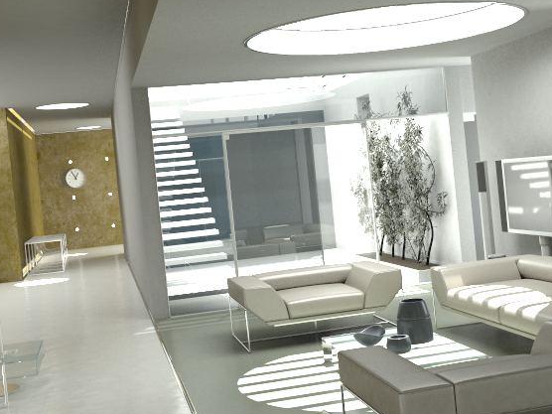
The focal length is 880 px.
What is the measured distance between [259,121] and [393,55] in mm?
1963

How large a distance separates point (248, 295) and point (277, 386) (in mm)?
1431

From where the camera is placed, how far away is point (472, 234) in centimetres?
1112

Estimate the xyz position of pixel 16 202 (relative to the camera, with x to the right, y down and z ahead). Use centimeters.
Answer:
(-503, -10, 1728)

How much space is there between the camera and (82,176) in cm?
2486

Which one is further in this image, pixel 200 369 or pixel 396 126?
pixel 396 126

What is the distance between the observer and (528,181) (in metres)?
8.66

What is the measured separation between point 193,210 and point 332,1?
4796 mm

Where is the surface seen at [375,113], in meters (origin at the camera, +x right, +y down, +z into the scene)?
(1.24, -1.16, 10.85)

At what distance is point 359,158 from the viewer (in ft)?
35.3

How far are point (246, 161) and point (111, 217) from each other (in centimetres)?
1523

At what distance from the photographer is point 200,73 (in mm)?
9498

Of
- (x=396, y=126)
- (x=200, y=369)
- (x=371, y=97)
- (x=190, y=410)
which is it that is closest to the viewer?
(x=190, y=410)

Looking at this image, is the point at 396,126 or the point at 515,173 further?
the point at 396,126

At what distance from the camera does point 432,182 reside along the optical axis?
1181cm

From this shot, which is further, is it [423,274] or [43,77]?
[43,77]

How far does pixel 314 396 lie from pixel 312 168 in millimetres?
4913

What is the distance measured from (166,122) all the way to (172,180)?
2.22ft

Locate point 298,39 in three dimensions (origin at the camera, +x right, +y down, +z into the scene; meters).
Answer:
(0.22, -1.65, 8.61)

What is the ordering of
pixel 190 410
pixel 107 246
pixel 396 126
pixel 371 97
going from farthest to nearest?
1. pixel 107 246
2. pixel 396 126
3. pixel 371 97
4. pixel 190 410

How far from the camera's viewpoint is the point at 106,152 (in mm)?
25033

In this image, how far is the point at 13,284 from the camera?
1641 cm

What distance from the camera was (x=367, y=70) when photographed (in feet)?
35.3
